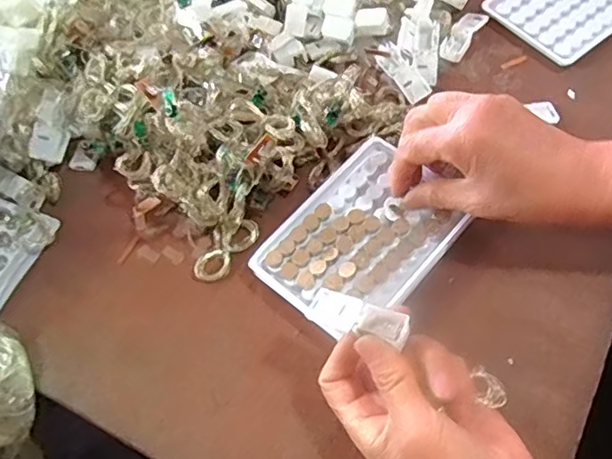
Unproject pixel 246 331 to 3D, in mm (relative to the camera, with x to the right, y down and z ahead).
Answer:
(-38, 67, 379)

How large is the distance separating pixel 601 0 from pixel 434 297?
293 mm

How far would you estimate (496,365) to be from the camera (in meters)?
0.331

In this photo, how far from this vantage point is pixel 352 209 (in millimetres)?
382

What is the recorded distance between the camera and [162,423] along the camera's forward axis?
360mm

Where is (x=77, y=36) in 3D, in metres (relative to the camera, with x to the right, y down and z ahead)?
(-0.183, -0.155, 0.489)

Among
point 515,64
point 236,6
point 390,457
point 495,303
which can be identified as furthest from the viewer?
point 236,6

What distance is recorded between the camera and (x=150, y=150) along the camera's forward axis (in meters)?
0.407

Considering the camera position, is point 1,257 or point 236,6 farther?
point 236,6

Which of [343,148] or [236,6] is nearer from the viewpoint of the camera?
[343,148]

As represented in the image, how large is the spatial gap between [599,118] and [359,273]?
8.63 inches

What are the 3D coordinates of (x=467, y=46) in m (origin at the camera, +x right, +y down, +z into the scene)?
(0.129, -0.145, 0.449)

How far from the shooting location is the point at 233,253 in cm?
40.4

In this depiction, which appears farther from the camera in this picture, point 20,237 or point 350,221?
point 20,237

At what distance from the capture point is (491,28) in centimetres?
46.0

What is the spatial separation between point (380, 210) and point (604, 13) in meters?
0.255

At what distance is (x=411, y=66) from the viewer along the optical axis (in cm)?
44.9

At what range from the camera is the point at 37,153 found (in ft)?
1.535

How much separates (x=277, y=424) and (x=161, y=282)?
0.436ft

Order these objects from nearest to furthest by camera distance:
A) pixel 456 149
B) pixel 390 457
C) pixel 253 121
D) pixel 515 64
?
pixel 390 457
pixel 456 149
pixel 253 121
pixel 515 64

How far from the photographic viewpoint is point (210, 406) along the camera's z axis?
36.0 cm

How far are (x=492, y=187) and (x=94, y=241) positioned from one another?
0.947 ft

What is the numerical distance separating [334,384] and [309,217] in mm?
120
